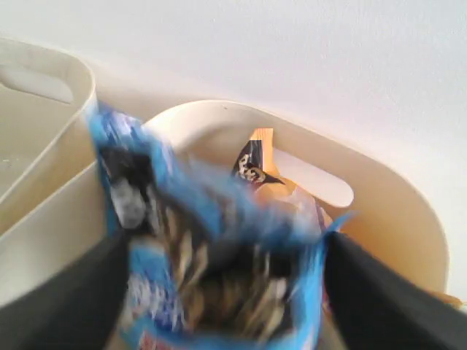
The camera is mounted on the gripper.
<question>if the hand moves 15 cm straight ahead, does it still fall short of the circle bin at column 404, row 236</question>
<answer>No</answer>
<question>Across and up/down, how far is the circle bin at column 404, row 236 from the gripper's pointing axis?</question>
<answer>You'd move 9.2 cm right and 3.3 cm down.</answer>
